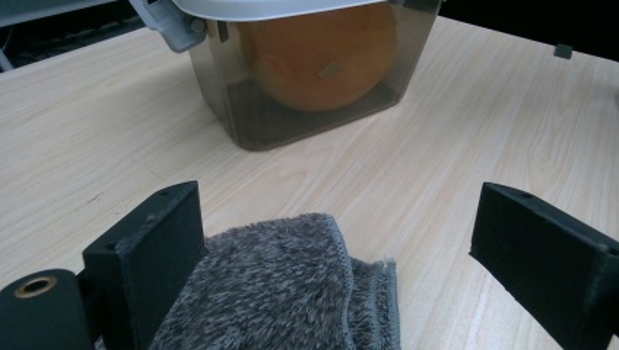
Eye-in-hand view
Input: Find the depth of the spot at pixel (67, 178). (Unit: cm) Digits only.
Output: 25.2
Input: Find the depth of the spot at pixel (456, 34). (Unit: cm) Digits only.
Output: 49.3
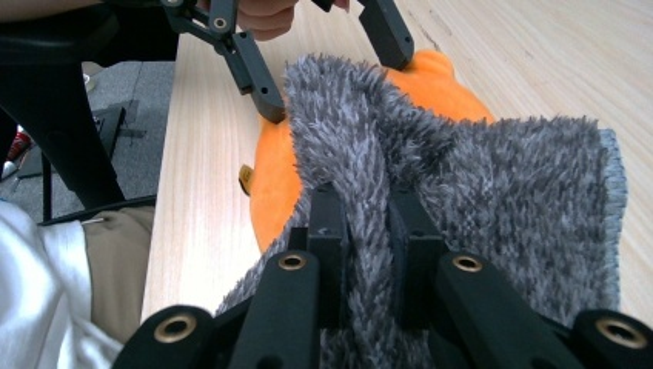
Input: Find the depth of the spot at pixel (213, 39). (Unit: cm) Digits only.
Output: 15.5
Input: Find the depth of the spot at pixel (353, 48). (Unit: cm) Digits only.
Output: 34.2
